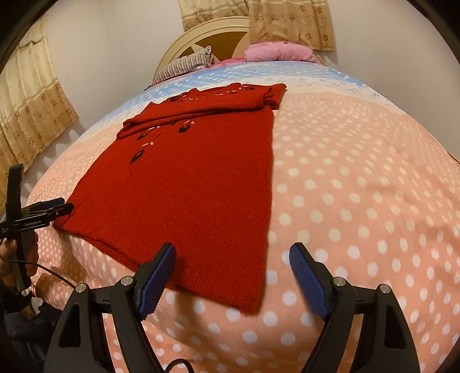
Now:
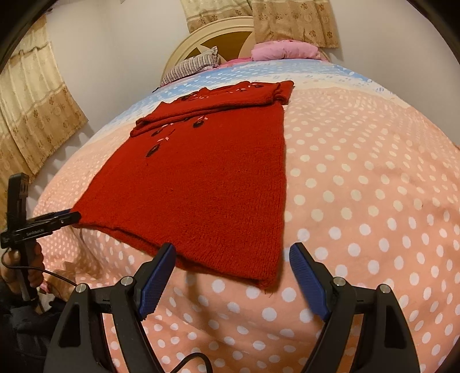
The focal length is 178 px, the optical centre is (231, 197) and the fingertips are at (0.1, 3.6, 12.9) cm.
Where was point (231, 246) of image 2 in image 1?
[211, 270]
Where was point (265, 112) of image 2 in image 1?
[255, 118]
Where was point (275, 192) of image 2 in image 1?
[260, 209]
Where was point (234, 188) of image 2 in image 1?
[219, 203]
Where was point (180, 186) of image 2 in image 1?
[165, 198]
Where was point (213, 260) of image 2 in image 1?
[193, 281]
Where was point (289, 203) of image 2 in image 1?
[273, 223]
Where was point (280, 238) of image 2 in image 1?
[263, 262]
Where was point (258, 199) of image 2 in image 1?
[242, 217]
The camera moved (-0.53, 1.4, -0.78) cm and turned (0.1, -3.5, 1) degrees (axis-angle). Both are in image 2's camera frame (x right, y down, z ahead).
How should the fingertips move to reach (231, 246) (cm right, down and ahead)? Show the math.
Match in image 1: (211, 270)
Lens distortion: too large to triangulate
Estimated depth ≈ 12.0 cm
Right of the camera = (x − centre x) × depth / focal length = (231 − 231) × 12.0 / 178 = 0.0 cm
Down from the camera = (y − centre y) × depth / focal length = (246 − 197) × 12.0 / 178 = 3.3 cm
Offset = (right, down, depth) − fingertips = (0.0, 3.3, 12.0) − (0.1, 3.6, 12.9) = (-0.1, -0.3, -0.9) cm
Is that point where the fingertips would close? yes
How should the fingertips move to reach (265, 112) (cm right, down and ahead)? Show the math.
Match in image 1: (255, 118)
Lens distortion: small
Without the rotation = (255, 118) rotated by (-0.1, 3.5, -1) degrees = (265, 117)
Shift in y = 117 − 112 = 5 px, too small to triangulate
Estimated depth ≈ 24.9 cm
Right of the camera ≈ 5.4 cm
Down from the camera ≈ -13.3 cm
Offset = (right, down, depth) − fingertips = (5.4, -13.3, 24.9) − (0.1, 3.6, 12.9) = (5.3, -16.9, 12.0) cm
Is that point where the fingertips would close? no
